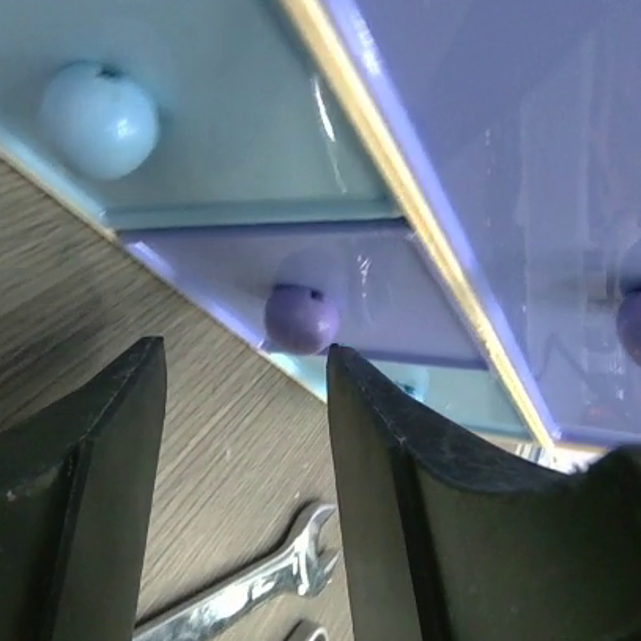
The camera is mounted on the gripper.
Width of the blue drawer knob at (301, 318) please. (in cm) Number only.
1.8
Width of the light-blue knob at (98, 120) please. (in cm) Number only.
1.9
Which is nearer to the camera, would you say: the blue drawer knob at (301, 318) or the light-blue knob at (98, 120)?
light-blue knob
